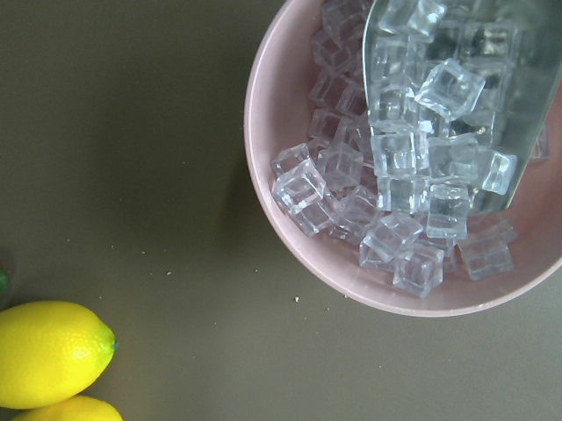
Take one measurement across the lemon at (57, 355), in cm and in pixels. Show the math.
True size ≈ 6.5 cm
Edges: (57, 301), (57, 402)
Size in the image = 402 − 301 = 101 px
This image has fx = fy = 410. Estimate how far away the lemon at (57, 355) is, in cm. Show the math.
Distance from the camera = focal length × true size / size in the image = 410 × 6.5 / 101 = 26.4 cm
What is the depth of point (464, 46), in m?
0.223
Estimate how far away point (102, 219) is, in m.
0.308
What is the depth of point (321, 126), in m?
0.284
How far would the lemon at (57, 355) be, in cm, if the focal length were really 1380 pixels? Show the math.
Distance from the camera = focal length × true size / size in the image = 1380 × 6.5 / 101 = 88.8 cm
